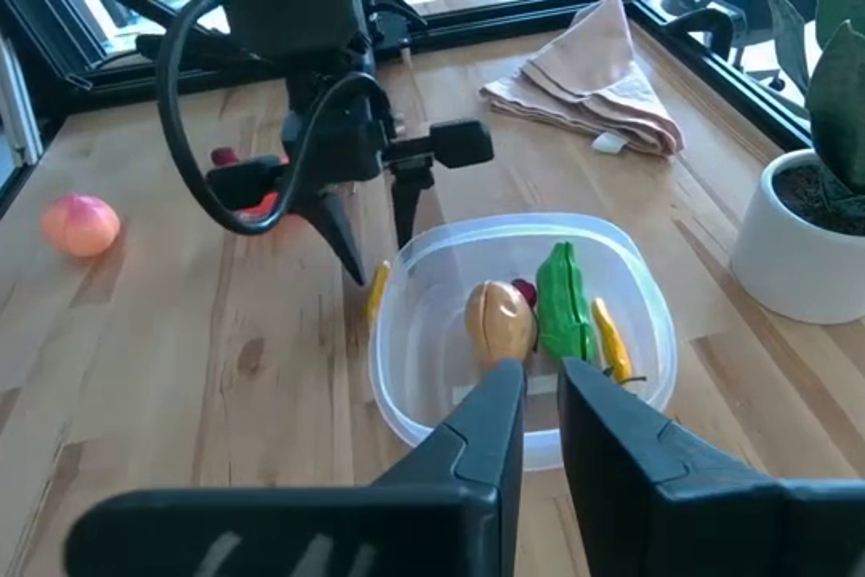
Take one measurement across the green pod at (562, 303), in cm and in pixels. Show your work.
Physical span ≈ 3.5 cm
Edge pixels: (536, 306), (586, 301)
Apparent span = √((586 - 536)² + (306 - 301)²) = 50 px
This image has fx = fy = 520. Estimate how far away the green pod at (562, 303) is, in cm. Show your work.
Distance = focal length × physical span / apparent span = 520 × 3.5 / 50 = 36.4 cm
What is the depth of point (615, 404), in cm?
8.2
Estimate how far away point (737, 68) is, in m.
0.601
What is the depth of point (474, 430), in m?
0.072
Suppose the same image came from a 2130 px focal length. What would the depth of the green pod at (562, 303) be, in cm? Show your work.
Distance = focal length × physical span / apparent span = 2130 × 3.5 / 50 = 149.1 cm
